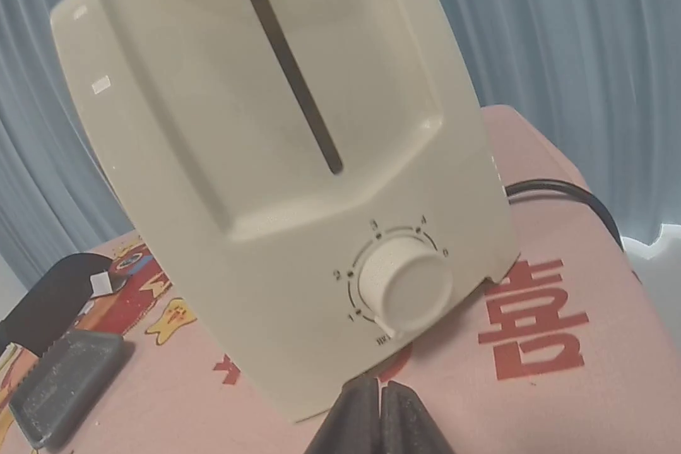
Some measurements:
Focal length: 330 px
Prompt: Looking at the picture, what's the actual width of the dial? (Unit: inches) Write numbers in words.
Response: One inch

